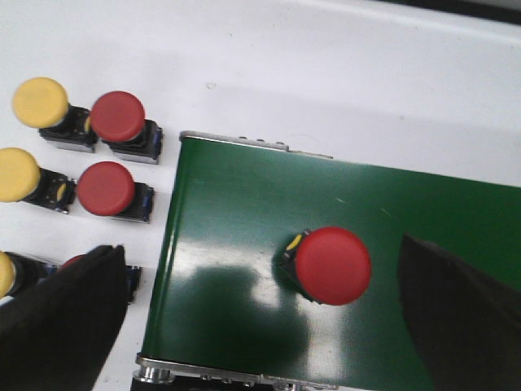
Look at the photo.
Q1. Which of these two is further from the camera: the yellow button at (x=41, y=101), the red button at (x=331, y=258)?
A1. The yellow button is deeper.

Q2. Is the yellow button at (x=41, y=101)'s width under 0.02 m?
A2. No.

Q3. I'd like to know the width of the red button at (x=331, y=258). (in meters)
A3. Somewhere near 0.035 m.

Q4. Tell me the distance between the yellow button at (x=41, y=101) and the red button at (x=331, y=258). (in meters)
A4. The distance is about 0.225 m.

